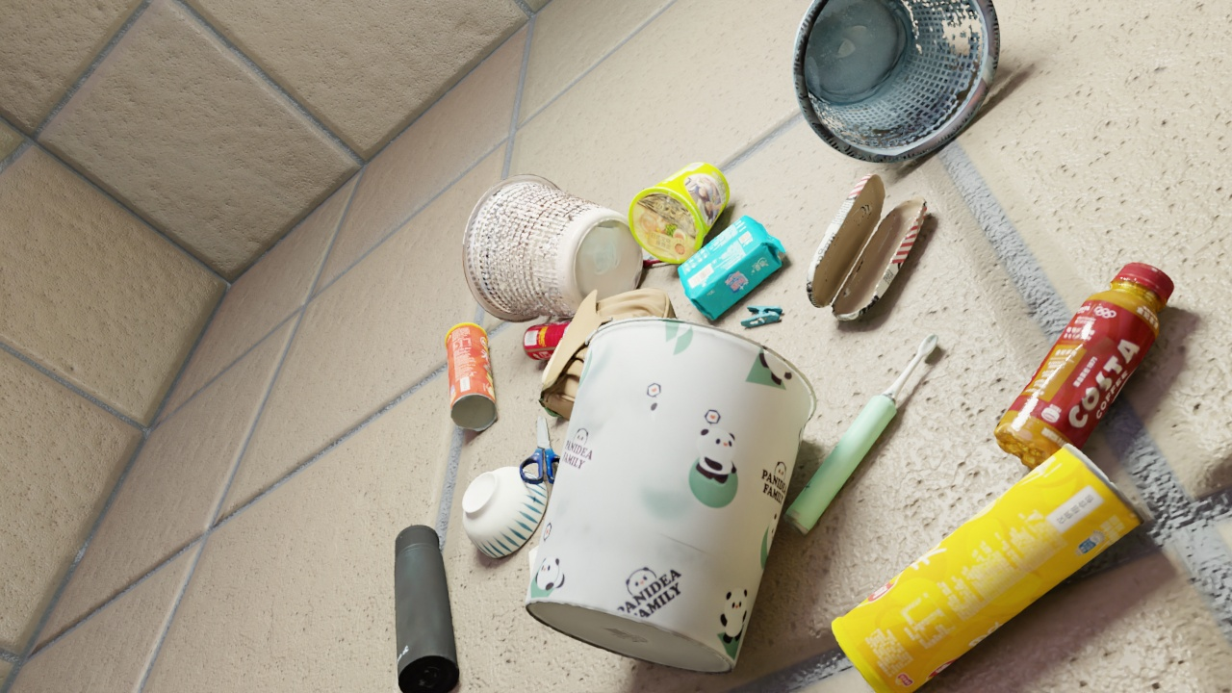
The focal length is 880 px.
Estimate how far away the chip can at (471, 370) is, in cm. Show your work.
Edge pixels: (466, 323), (476, 431)
True size parallel to the image plane ≈ 17.2 cm
Apparent size = sqrt((476 - 466)^2 + (431 - 323)^2) = 108 px
Distance from the camera = focal length * true size / apparent size = 880 * 17.2 / 108 = 140.1 cm
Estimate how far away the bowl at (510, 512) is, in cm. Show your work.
Edge pixels: (505, 466), (505, 557)
True size parallel to the image plane ≈ 11.3 cm
Apparent size = 557 - 466 = 91 px
Distance from the camera = focal length * true size / apparent size = 880 * 11.3 / 91 = 109.3 cm
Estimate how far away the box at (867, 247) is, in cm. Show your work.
Edge pixels: (883, 183), (813, 306)
True size parallel to the image plane ≈ 14.9 cm
Apparent size = sqrt((883 - 813)^2 + (306 - 183)^2) = 142 px
Distance from the camera = focal length * true size / apparent size = 880 * 14.9 / 142 = 92.3 cm
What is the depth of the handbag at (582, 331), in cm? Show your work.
Edge pixels: (541, 405), (663, 290)
True size parallel to the image plane ≈ 20.6 cm
Apparent size = sqrt((663 - 541)^2 + (405 - 290)^2) = 168 px
Distance from the camera = focal length * true size / apparent size = 880 * 20.6 / 168 = 107.9 cm
